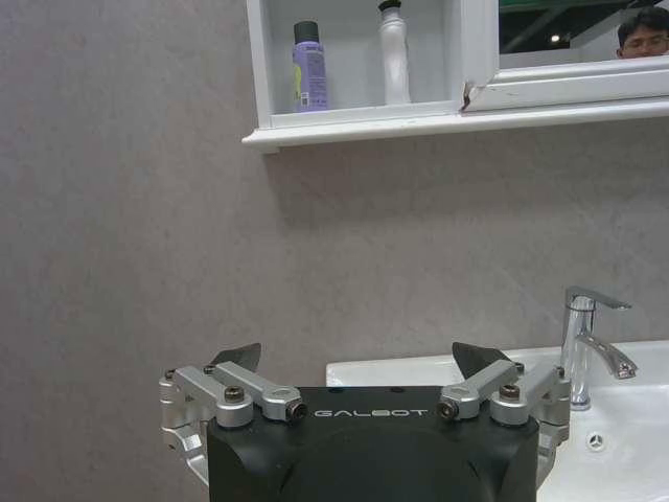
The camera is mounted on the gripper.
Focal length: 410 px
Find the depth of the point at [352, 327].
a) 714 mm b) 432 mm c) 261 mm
a) 714 mm
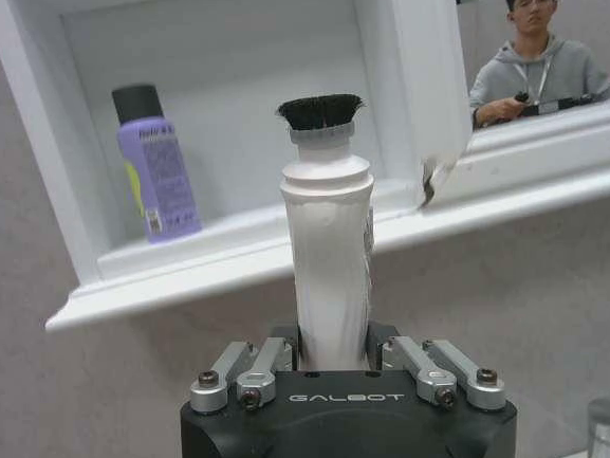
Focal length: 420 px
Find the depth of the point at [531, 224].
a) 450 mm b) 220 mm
a) 450 mm
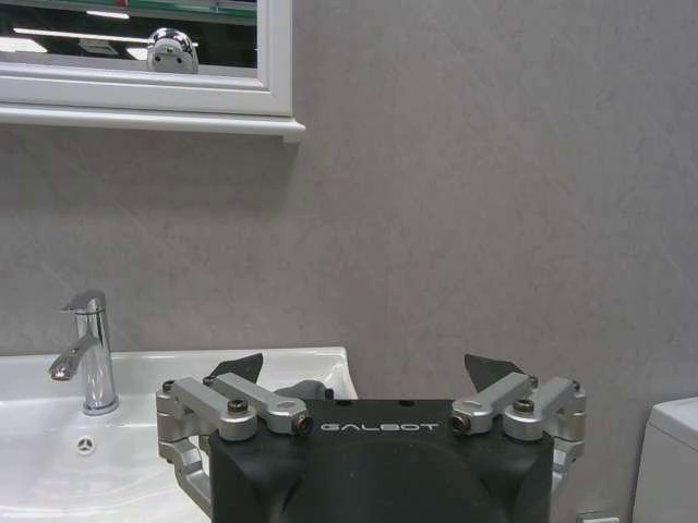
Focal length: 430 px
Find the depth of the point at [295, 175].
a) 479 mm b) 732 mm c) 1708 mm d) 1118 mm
b) 732 mm
